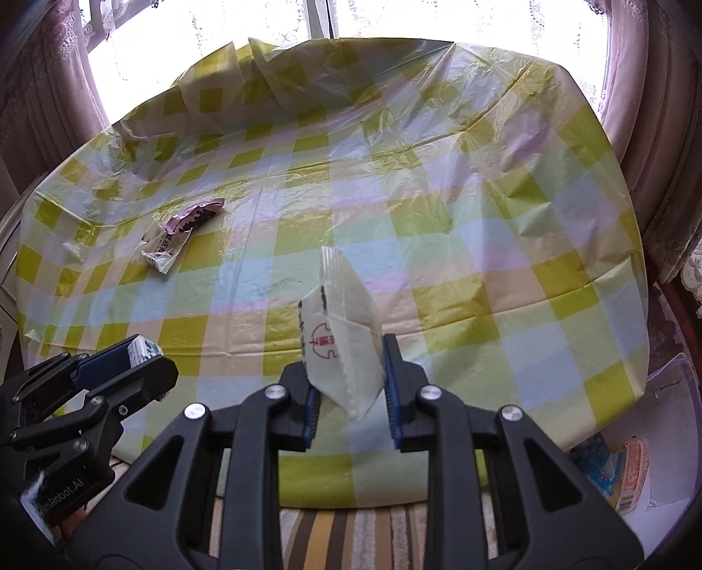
(1) Teleop here, how wide is the white snack packet near 340,319 so I can set the jaws?
Solution: About 0.029 m
(2) Where along the depth axis is the white snack packet near 340,319, counting from the camera?
Solution: About 0.086 m
